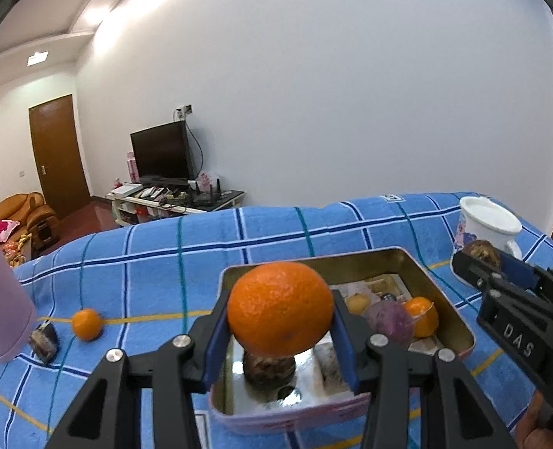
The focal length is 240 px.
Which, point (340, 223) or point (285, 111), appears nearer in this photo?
point (340, 223)

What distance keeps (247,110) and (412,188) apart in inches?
42.00

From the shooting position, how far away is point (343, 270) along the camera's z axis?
0.251 meters

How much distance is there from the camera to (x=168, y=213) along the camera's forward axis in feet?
4.994

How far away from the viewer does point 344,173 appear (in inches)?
48.79

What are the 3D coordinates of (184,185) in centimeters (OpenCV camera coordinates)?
(-66.9, -29.3, 161.5)

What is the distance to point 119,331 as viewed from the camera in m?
0.203

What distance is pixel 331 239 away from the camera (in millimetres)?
286

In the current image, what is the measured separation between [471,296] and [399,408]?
275mm

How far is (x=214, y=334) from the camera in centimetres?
7.8

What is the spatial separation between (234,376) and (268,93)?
4.596ft

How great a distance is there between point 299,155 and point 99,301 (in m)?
1.256

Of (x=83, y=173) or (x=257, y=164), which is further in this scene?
(x=83, y=173)

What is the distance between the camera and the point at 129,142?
210.1 centimetres

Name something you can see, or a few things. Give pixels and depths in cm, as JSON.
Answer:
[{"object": "blue cloth", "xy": [152, 281], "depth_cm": 24.9}, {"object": "metal tin", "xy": [450, 325], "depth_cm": 15.3}]

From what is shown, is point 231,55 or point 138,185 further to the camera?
point 138,185

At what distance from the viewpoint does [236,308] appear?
0.295 feet

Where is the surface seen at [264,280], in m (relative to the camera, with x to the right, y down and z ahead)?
(-0.005, 0.023, 0.093)
